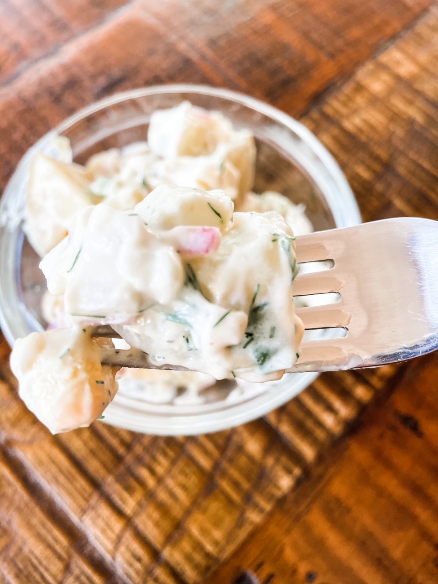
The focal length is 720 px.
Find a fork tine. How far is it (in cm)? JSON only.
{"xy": [132, 359], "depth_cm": 13.5}
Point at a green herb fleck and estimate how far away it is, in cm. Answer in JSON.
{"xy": [88, 316], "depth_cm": 12.3}
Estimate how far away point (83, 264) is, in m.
0.12
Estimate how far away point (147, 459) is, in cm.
17.7
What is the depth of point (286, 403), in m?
0.18
